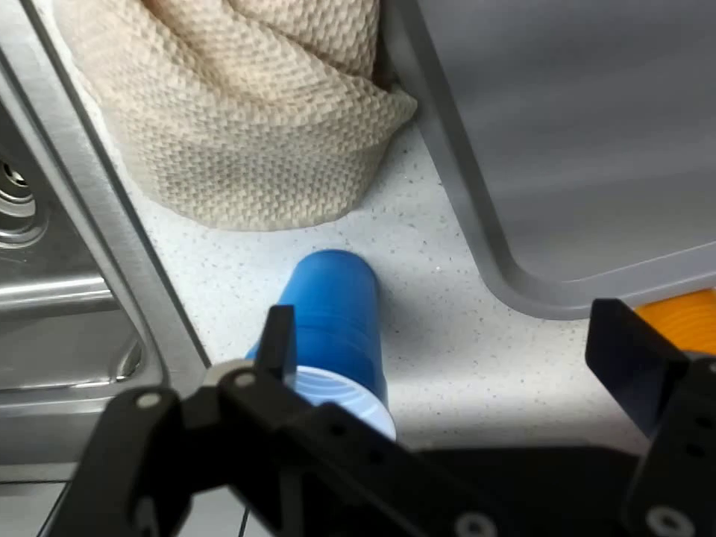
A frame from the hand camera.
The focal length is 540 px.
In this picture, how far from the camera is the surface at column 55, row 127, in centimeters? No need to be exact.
31 cm

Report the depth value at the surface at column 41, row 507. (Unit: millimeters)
530 mm

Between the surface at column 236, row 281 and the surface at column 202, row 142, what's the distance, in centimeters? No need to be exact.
16 cm

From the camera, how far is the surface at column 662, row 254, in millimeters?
334 mm

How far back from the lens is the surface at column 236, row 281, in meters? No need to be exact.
0.37 m

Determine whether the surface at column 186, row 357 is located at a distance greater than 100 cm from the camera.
no

